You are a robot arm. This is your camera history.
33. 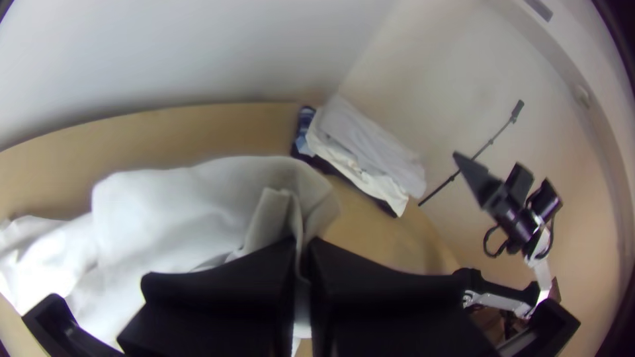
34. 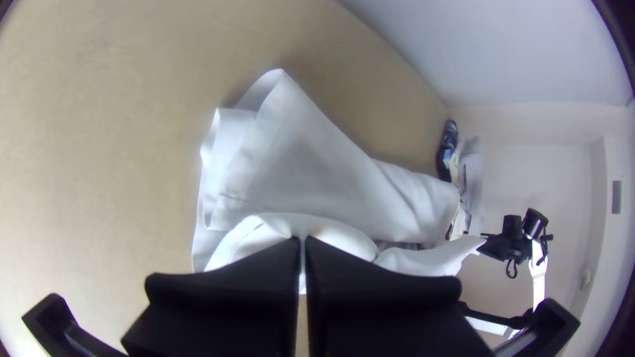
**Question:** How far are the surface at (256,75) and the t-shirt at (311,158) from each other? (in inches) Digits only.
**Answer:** 3.8

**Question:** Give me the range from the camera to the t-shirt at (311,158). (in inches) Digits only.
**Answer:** 8.2

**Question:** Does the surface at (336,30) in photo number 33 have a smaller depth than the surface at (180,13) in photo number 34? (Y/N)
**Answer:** N

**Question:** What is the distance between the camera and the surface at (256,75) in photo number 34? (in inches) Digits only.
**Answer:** 7.9

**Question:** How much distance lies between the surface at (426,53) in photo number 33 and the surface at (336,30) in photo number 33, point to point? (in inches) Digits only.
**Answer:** 35.7

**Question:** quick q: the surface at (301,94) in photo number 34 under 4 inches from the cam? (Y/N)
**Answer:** N

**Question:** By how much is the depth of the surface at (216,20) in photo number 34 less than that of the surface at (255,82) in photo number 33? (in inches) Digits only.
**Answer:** 21.9

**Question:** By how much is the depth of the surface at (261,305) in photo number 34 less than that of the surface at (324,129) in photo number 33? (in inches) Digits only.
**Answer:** 16.7

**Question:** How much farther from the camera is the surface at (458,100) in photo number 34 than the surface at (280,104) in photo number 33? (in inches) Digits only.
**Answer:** 9.5

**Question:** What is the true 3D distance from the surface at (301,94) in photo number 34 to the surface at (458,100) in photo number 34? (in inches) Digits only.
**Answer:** 42.5

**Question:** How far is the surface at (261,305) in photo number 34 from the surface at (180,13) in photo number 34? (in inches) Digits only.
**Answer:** 9.1

